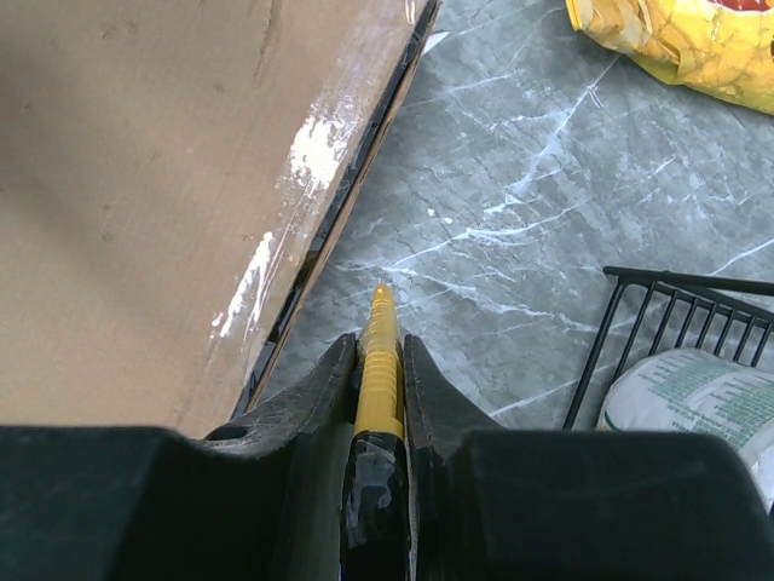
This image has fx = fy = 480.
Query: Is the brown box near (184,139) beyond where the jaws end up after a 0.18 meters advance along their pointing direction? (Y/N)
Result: N.
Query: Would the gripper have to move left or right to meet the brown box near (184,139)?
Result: Left.
